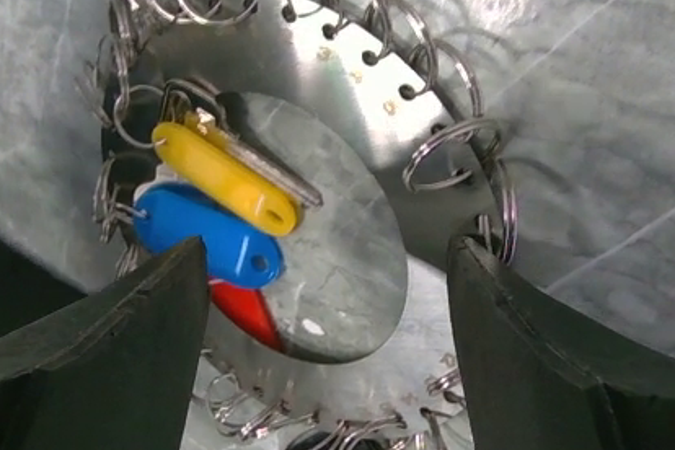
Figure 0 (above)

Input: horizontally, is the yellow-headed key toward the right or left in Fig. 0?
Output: left
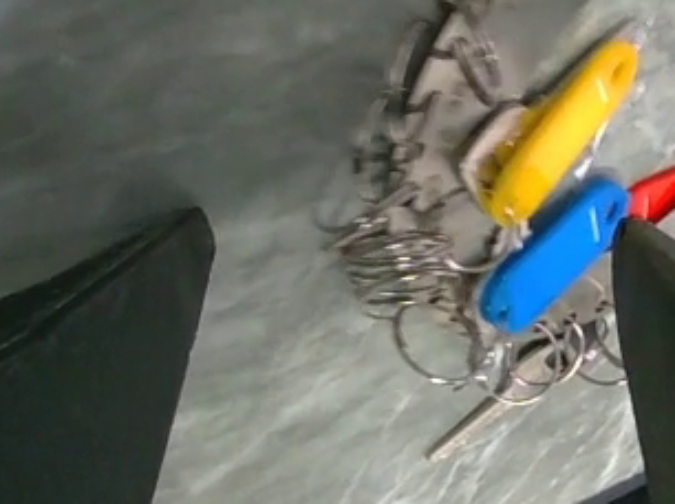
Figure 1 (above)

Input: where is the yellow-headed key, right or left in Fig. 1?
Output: right
